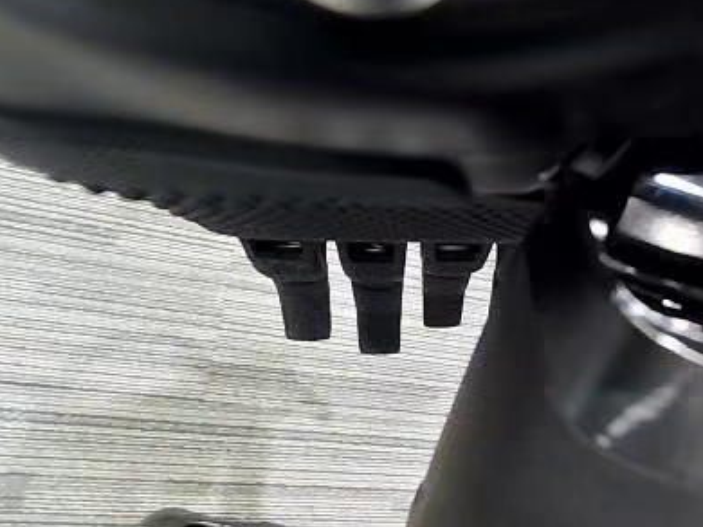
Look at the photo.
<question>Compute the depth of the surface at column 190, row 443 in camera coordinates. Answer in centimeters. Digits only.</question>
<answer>53.4</answer>
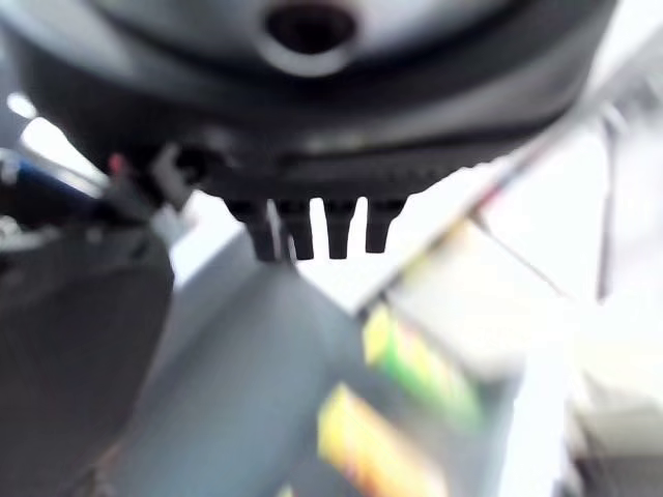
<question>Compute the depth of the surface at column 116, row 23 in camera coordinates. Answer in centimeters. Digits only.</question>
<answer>4.2</answer>
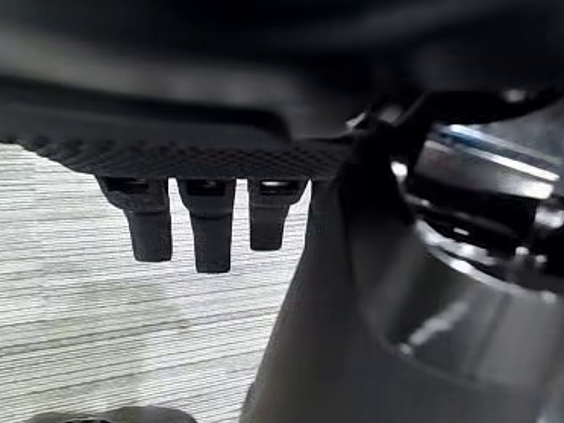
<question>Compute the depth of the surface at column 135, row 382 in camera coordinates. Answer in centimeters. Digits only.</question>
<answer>51.4</answer>
